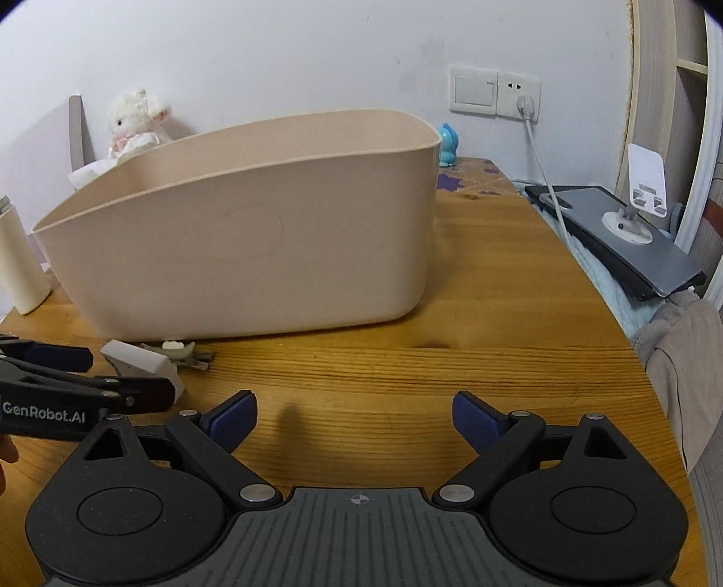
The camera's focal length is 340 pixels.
Query: Please tell me whether the spot at [171, 149] or the spot at [494, 504] is farther from the camera.
Result: the spot at [171, 149]
Query: Estimate the camera's range to the spot at [234, 96].
Result: 491 millimetres
Query: Next, the distance between the spot at [369, 341] and the spot at [171, 149].
Result: 295 millimetres
Query: Which is further off, the spot at [317, 323] or the spot at [465, 285]?
Result: the spot at [465, 285]
Query: At what distance from the camera does the spot at [369, 341] appear?
Result: 216 millimetres
